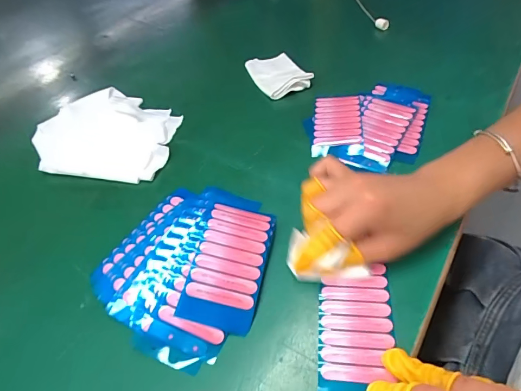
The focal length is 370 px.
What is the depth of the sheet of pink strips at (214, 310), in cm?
30.3
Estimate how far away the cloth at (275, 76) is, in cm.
51.3
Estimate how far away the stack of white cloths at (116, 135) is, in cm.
44.4
